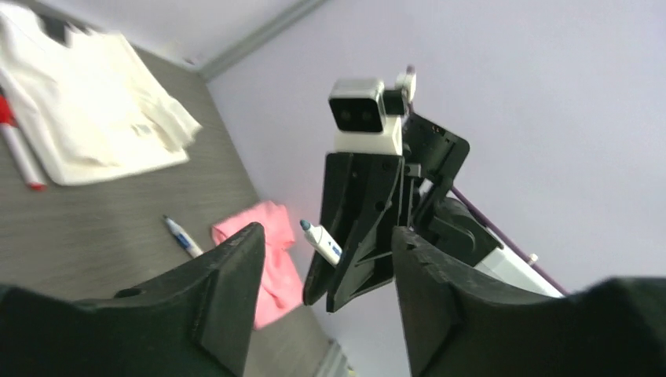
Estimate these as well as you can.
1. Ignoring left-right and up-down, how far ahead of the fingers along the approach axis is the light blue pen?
175 mm.
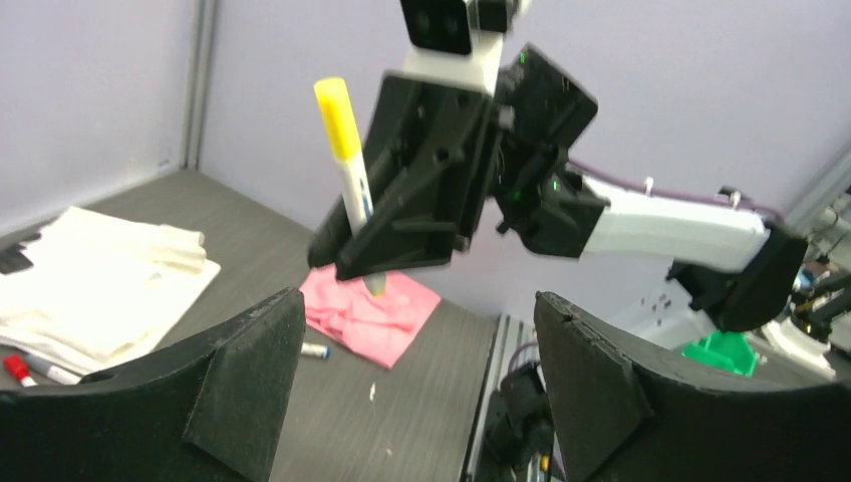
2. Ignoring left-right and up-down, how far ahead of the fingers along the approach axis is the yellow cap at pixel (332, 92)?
67 mm.
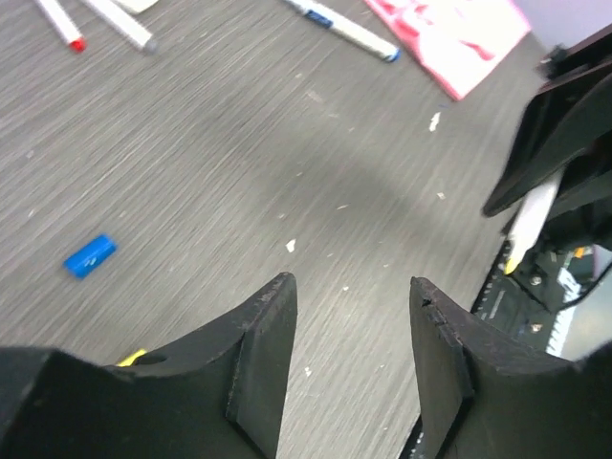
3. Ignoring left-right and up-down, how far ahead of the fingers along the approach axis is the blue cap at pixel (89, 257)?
81 mm.
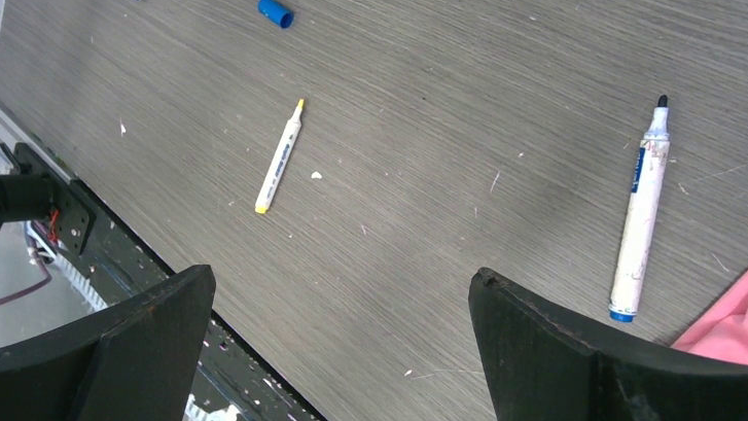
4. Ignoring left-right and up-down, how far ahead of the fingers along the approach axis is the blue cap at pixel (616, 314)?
51 mm.
